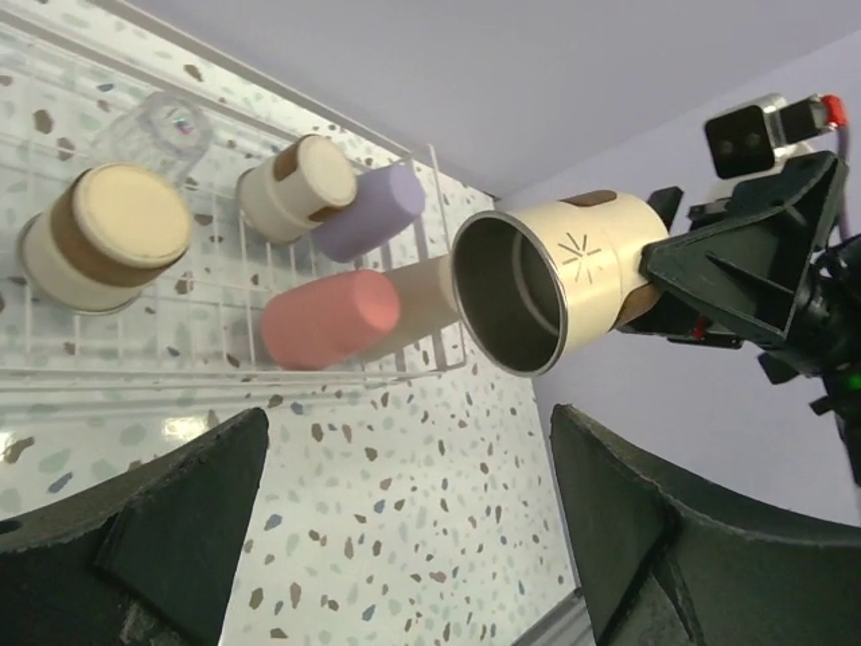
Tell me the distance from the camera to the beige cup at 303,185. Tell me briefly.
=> 0.432 m, roughly.
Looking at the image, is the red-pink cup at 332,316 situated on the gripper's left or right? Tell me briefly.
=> Easy: left.
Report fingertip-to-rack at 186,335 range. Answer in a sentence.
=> The fingertips are 0.364 m from the rack.
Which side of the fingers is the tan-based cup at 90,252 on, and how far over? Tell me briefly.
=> Should be 0.187 m left.
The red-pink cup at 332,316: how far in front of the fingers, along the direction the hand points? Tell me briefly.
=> About 0.203 m, forward only.
